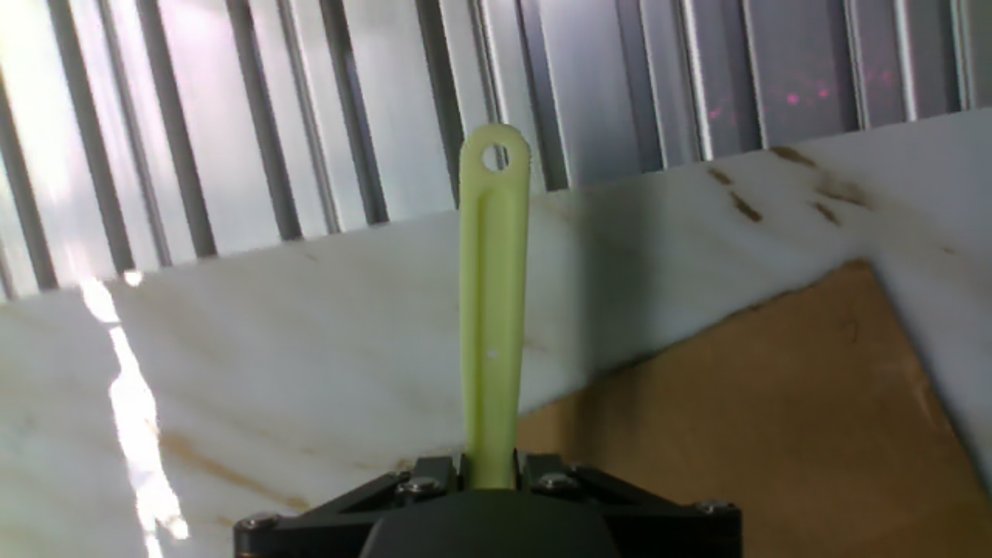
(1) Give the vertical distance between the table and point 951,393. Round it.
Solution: 0 centimetres
